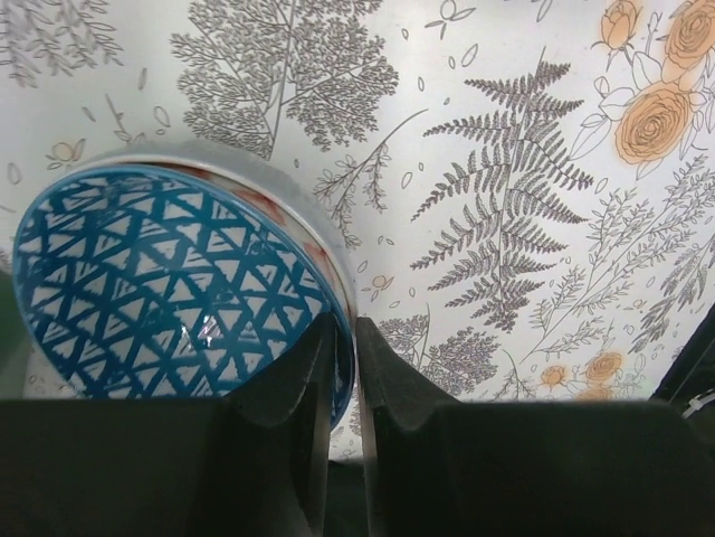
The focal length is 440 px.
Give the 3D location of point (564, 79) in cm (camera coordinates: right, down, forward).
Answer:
(9.9, -8.8, 19.9)

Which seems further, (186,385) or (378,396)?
(186,385)

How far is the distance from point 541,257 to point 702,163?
0.10 m

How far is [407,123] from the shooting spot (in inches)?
7.79

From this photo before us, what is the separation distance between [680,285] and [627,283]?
43mm

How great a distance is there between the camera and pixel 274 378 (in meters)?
0.09

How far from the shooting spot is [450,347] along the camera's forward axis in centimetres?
27.8

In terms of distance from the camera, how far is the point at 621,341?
0.30 m

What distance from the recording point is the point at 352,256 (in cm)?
23.0

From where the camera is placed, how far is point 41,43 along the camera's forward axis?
159mm

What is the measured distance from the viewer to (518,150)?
21.4cm

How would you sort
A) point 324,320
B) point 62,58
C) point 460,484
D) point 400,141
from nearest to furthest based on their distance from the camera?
1. point 460,484
2. point 324,320
3. point 62,58
4. point 400,141

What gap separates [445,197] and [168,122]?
0.434 feet

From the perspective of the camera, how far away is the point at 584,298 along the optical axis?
27.5 cm

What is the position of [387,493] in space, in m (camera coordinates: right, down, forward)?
(0.005, 0.031, 0.061)

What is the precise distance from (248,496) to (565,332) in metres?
0.29

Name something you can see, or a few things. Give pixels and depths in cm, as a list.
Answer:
- blue patterned bowl (169, 281): 18.6 cm

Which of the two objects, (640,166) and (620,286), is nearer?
(640,166)
